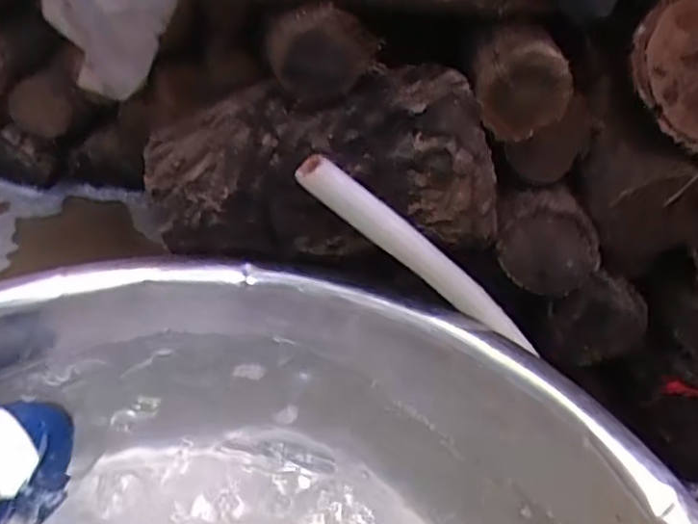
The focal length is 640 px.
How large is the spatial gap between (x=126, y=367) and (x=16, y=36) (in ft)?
1.581

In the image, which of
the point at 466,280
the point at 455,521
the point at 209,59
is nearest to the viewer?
the point at 455,521

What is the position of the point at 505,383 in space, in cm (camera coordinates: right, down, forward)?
(12.1, 9.4, 49.5)

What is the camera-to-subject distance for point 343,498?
17.75 inches

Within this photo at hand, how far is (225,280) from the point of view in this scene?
0.554m

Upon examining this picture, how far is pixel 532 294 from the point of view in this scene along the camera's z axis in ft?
1.815

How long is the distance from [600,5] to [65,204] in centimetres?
73.2

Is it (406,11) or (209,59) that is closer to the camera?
(406,11)

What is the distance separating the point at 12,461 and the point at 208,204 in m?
0.231

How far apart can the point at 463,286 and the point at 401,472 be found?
151 millimetres

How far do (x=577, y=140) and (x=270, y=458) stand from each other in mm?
333

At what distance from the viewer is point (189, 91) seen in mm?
750

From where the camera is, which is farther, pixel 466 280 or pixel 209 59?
pixel 209 59

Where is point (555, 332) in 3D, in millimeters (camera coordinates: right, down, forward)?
(185, 63, 574)

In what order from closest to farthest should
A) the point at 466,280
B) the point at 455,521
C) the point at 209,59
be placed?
1. the point at 455,521
2. the point at 466,280
3. the point at 209,59

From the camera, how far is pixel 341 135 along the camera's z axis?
482mm

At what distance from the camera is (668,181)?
0.490 meters

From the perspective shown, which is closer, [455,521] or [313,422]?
[455,521]

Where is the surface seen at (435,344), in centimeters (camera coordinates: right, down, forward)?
(7.1, 6.7, 52.6)

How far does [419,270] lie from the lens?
0.507 m

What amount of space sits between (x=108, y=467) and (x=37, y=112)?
56.4 centimetres

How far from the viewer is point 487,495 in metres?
0.477

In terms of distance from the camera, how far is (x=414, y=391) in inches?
21.13
